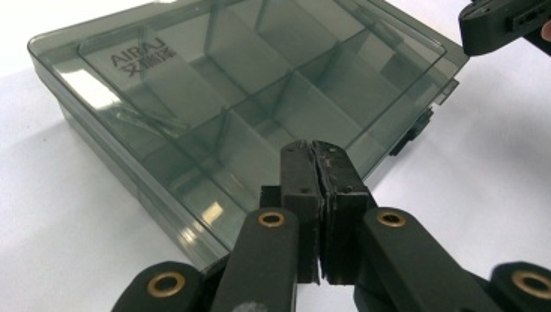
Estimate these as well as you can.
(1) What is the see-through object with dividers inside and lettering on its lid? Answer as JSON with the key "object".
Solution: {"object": "compartment storage box"}
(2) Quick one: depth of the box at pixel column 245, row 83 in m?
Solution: 0.210 m
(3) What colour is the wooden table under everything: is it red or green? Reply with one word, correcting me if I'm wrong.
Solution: White
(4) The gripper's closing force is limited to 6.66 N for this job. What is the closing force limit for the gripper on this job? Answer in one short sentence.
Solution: The closing force limit is 6.66 N.
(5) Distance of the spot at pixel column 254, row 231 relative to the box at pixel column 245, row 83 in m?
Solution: 0.153 m
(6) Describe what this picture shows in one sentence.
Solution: A black robotic gripper is positioned in front of a translucent grey compartment box resting on a white surface, with part of another black device at the upper right.
